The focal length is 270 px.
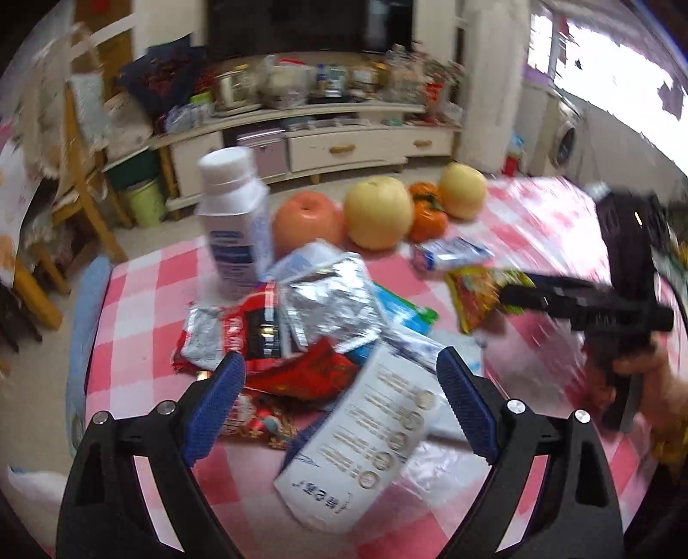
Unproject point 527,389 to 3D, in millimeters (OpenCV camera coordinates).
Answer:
(165, 96, 175)

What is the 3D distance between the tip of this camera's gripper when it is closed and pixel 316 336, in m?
0.04

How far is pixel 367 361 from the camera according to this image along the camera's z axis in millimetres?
145

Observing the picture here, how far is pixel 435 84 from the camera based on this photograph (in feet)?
3.89

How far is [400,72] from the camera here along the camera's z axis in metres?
1.09

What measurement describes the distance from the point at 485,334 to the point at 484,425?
17.8 centimetres

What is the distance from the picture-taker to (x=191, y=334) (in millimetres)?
175

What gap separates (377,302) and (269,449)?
129 millimetres

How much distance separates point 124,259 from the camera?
929 millimetres

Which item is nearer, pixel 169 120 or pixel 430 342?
pixel 430 342

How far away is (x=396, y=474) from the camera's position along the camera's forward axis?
113mm

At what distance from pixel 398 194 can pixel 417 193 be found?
2.81 inches

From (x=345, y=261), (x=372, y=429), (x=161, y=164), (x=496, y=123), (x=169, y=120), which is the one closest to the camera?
(x=372, y=429)

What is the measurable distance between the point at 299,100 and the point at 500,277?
1.21 metres

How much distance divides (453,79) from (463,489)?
196.7 centimetres

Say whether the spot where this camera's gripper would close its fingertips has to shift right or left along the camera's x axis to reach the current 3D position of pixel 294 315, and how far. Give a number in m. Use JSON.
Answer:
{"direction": "left", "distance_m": 0.031}

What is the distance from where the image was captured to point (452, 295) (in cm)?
25.0

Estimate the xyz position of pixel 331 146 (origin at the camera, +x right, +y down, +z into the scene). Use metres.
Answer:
(-0.041, -0.679, 1.218)

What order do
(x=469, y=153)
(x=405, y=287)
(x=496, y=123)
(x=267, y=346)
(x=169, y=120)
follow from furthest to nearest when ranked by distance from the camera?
(x=469, y=153), (x=496, y=123), (x=169, y=120), (x=405, y=287), (x=267, y=346)

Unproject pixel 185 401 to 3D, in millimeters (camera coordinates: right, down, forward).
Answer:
(-52, 41, 72)

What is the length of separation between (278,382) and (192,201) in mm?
1252

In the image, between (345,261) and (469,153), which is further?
(469,153)

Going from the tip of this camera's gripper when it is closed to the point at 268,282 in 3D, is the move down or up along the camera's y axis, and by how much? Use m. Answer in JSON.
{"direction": "up", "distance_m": 0.033}

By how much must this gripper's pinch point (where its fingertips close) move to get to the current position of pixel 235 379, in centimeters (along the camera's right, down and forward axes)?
(-4.3, 0.6, -3.1)

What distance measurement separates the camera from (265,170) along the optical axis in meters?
1.14

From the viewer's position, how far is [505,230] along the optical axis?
344 mm

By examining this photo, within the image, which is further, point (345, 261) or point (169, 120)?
point (169, 120)
